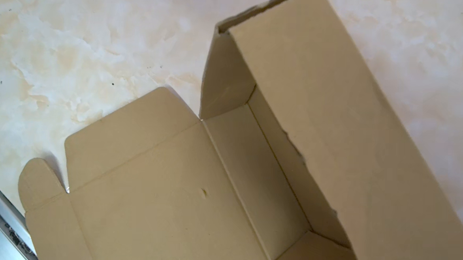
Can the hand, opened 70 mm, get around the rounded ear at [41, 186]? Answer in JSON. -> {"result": true}
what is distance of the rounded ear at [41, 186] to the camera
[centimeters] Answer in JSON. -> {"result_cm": 27.2}
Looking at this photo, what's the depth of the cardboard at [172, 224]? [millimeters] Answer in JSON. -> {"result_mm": 257}
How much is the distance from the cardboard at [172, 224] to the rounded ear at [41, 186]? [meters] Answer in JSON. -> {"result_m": 0.140}
